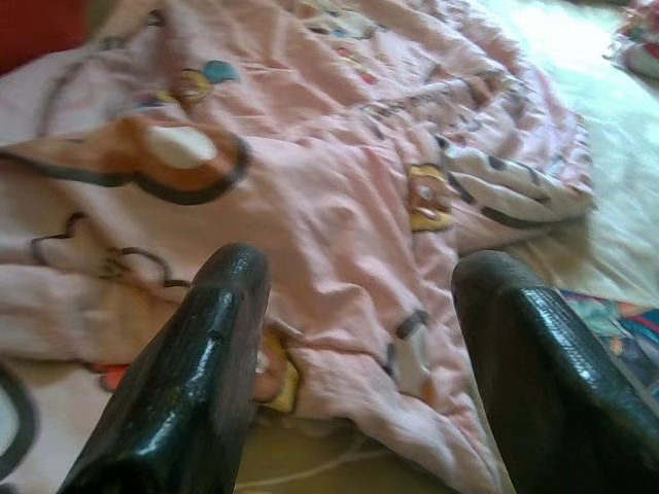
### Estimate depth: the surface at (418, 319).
Somewhere near 297mm.

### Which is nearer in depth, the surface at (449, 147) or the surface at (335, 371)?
That's the surface at (335, 371).

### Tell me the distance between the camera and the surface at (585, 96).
I'd estimate 759mm.

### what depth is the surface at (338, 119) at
460mm or so.

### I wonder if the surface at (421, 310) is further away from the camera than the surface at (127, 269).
Yes.

